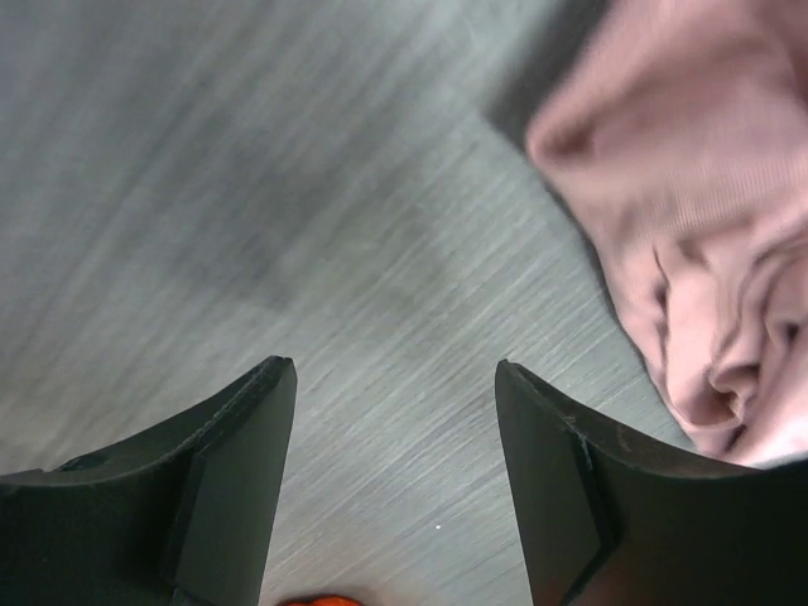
The left/right gap between the gripper fingers and the pink fabric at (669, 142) measures 79 millimeters to the right.
The z-distance from the camera to the pink fabric is 141 millimeters.
